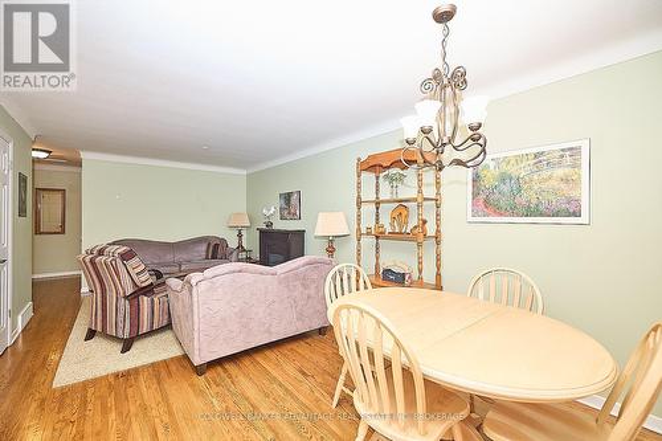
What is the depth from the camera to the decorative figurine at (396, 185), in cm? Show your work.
Opposite edges: (394, 169), (394, 197)
Physical size across the view ≈ 32.0 cm
Apparent size = 197 − 169 = 28 px
Focal length ≈ 300 px
Depth = focal length × physical size ÷ apparent size = 300 × 32.0 ÷ 28 = 342.9 cm
